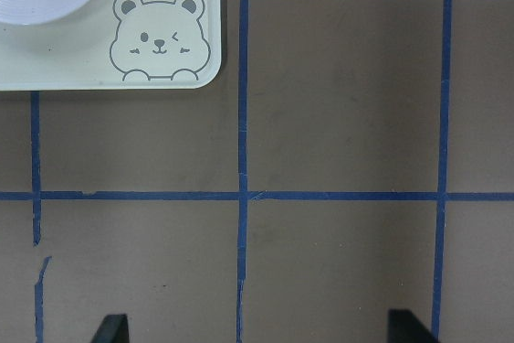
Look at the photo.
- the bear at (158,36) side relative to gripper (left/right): Left.
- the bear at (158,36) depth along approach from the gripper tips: 352 mm.
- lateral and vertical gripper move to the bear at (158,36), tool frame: Left 89 mm, up 173 mm.
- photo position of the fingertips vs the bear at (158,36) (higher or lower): Lower.
